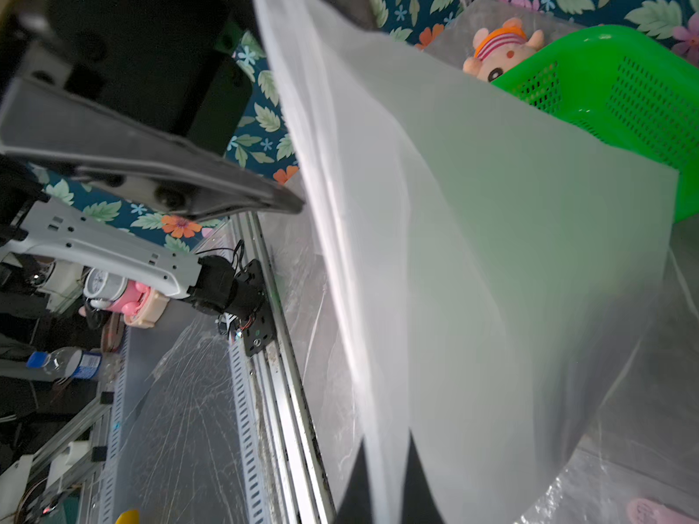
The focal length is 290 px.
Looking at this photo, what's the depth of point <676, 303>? Approx. 27.4cm
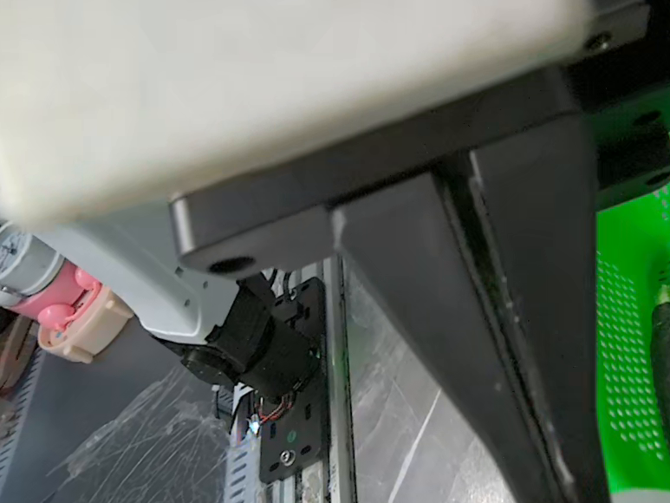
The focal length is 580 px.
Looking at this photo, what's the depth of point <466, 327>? Approx. 9.2cm
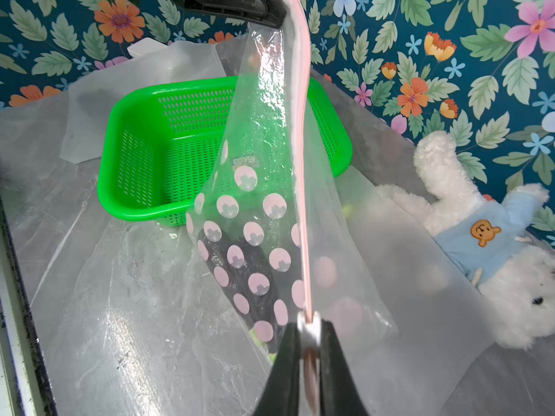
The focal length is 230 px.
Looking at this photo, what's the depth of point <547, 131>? Approx. 31.9cm
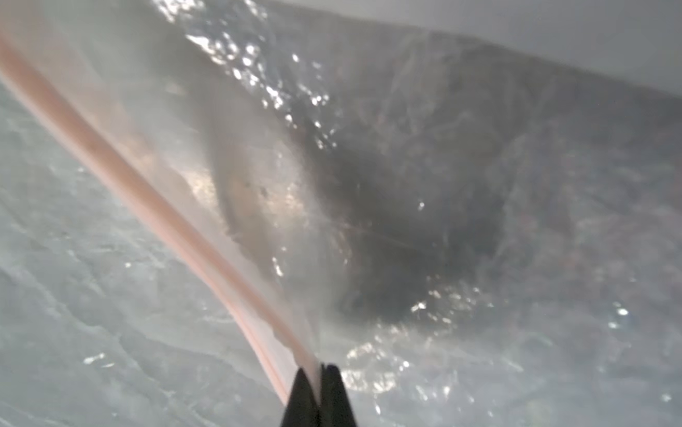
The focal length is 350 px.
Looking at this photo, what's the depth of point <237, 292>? Approx. 10.7cm
